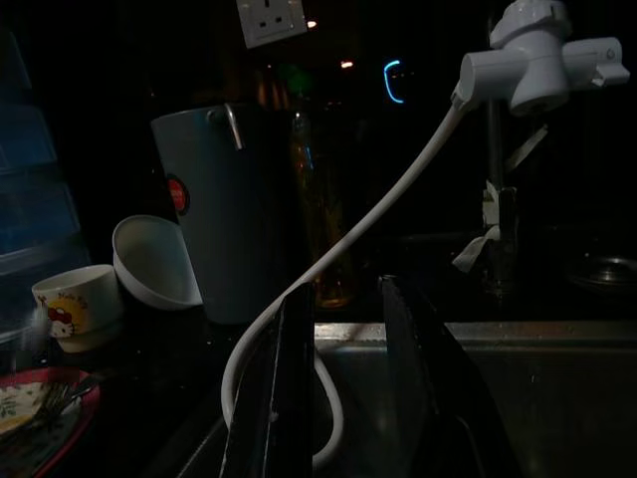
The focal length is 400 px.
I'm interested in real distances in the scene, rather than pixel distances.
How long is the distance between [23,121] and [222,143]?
329mm

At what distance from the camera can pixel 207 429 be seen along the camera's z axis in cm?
33.5

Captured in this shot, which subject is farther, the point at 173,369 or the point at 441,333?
the point at 173,369

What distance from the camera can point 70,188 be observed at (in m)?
0.571

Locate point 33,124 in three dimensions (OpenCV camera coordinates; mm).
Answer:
(-399, -153, 533)

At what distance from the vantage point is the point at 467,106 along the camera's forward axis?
0.815ft

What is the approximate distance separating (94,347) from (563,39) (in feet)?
1.713

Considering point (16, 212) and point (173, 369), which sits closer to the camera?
point (173, 369)

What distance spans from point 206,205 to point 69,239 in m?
0.270

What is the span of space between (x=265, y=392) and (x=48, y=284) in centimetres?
51.0

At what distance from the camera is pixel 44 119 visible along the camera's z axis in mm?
546

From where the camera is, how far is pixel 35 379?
1.187 feet

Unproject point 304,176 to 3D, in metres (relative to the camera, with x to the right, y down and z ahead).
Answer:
(-0.022, -0.066, 0.435)

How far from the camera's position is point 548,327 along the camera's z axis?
382mm

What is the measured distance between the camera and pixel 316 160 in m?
0.431

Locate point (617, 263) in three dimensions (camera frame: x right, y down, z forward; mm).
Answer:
(311, 28, 422)

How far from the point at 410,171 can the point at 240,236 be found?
19.9cm

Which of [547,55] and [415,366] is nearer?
[415,366]

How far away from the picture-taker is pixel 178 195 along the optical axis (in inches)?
16.88

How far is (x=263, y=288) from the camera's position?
0.457m

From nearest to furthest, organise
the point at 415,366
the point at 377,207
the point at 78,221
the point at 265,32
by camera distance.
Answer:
the point at 415,366 → the point at 377,207 → the point at 265,32 → the point at 78,221

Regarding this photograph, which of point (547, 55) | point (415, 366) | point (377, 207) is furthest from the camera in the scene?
point (377, 207)

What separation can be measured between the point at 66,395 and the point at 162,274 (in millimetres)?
229
